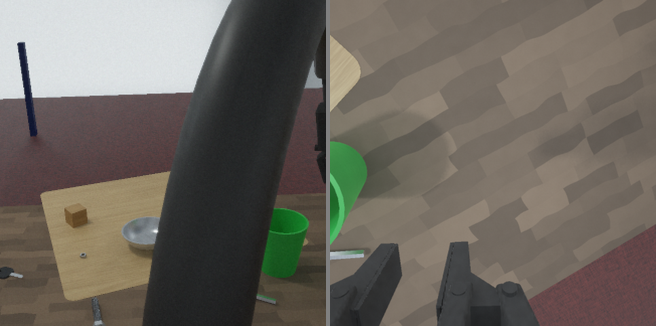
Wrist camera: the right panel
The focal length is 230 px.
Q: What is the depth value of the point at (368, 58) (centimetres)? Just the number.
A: 20.1
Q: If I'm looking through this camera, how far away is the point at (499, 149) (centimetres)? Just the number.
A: 24.5
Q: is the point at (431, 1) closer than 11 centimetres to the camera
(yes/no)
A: No
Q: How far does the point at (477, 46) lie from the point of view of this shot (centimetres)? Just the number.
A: 21.8
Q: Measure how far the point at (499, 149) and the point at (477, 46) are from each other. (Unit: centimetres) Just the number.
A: 10.2
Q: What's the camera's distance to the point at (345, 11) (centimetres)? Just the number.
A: 19.0
